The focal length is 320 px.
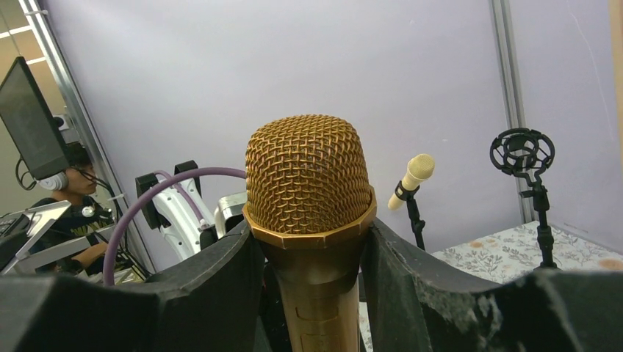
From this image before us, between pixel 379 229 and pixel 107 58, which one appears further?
pixel 107 58

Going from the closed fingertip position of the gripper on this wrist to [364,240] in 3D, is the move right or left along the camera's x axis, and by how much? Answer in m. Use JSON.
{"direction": "right", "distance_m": 0.019}

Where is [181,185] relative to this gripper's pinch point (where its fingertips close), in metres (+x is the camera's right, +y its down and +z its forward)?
(-0.201, -0.010, 0.334)

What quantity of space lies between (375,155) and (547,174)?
43.3 centimetres

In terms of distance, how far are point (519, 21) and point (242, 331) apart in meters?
0.909

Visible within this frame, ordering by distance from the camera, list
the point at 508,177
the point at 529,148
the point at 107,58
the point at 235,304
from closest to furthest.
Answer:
the point at 235,304, the point at 529,148, the point at 107,58, the point at 508,177

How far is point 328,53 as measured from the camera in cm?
75.7

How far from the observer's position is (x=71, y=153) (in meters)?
0.730

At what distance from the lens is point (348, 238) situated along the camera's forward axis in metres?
0.102

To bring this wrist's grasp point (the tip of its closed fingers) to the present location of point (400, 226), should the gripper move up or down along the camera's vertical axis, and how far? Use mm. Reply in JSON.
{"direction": "down", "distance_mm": 109}

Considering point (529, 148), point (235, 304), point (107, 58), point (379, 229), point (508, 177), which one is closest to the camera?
point (235, 304)

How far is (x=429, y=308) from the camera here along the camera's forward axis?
0.056 m

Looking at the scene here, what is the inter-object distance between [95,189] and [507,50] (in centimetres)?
106.0

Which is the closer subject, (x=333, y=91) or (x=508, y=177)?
(x=333, y=91)

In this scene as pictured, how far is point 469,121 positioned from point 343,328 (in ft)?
2.705

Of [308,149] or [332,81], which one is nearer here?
[308,149]

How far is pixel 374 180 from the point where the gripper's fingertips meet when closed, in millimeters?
697

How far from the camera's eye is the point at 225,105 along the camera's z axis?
2.487 ft

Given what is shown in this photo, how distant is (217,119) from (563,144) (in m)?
0.804

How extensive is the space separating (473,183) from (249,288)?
877 mm

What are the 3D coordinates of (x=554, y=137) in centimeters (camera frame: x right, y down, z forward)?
(56.1, -9.9, 73.5)

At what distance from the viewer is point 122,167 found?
2.510ft

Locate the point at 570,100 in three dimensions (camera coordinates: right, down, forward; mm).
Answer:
(542, -167, 665)

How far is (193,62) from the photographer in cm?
73.3

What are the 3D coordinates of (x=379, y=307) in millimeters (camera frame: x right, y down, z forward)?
(20, 40, 100)

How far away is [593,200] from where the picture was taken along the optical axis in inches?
26.84

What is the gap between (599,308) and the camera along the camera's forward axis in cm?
3.1
